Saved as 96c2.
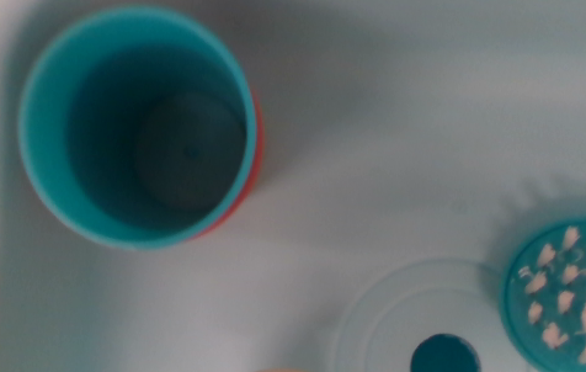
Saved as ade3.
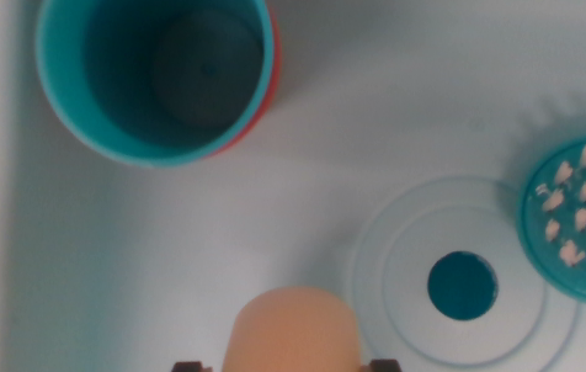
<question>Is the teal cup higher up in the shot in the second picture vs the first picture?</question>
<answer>Yes</answer>
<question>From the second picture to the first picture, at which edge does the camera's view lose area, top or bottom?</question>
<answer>Bottom</answer>
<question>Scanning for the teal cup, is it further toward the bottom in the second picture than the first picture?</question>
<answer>No</answer>
